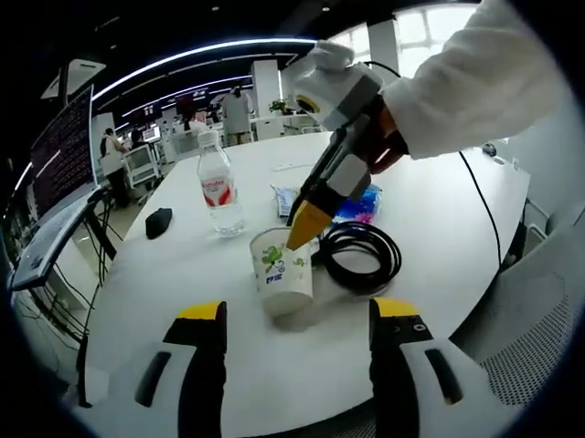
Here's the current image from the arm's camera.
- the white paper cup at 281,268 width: 5.6 cm
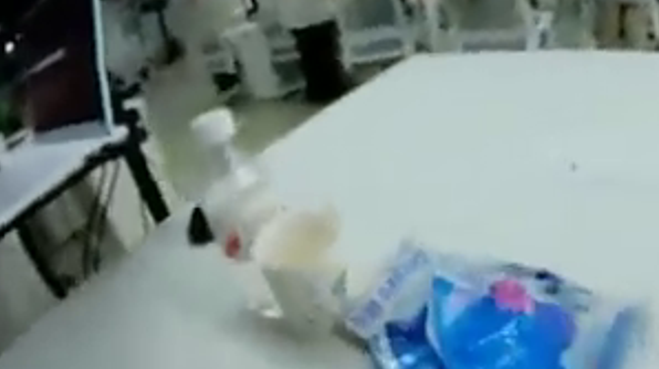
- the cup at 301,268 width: 5.8 cm
